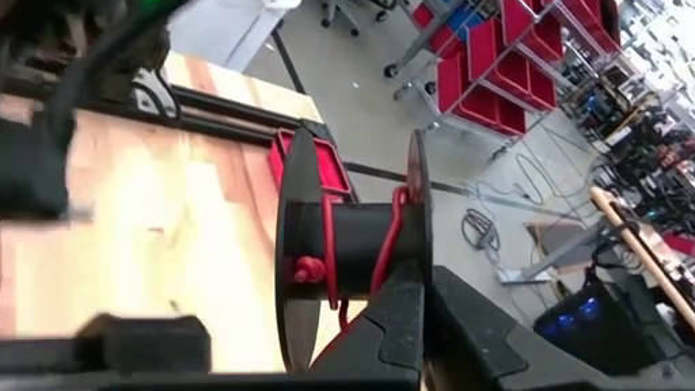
> The surface at <501, 3> and the surface at <278, 145>: which is further from the camera?
Looks like the surface at <501, 3>.
> Of the surface at <502, 169> and the surface at <622, 183>, which has the smaller depth?
The surface at <502, 169> is the nearer one.
> What's the straight distance from the surface at <536, 25> over to the surface at <587, 262>?
Somewhere around 1.62 metres.
> quick q: the surface at <475, 276> under 3.5 metres from the cam? Write 1 for yes and 0 for no.
1
